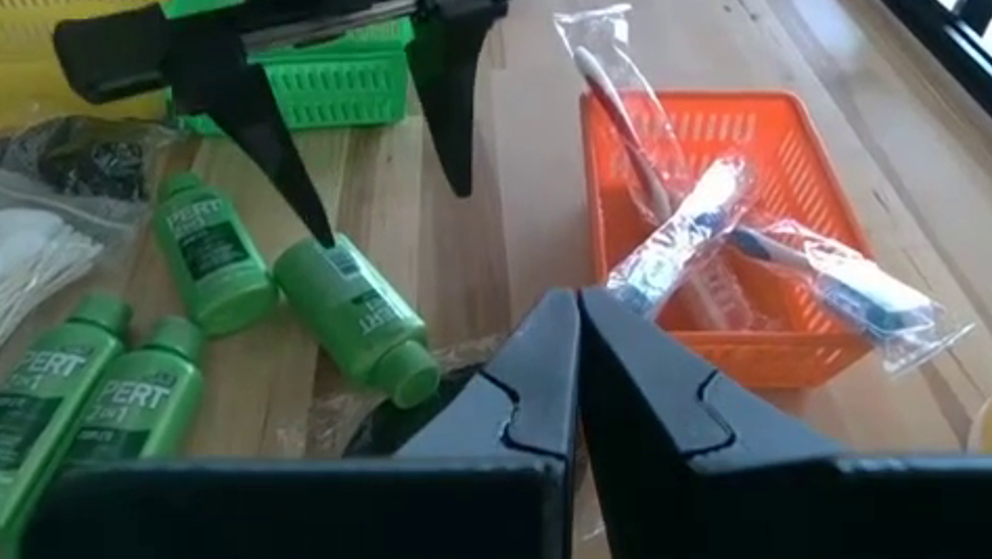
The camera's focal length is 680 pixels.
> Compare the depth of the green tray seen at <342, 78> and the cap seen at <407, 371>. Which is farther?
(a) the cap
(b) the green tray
b
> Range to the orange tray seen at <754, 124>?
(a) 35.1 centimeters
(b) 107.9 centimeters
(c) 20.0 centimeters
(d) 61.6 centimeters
a
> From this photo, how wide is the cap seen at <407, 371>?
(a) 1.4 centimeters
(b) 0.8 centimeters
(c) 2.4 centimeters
c
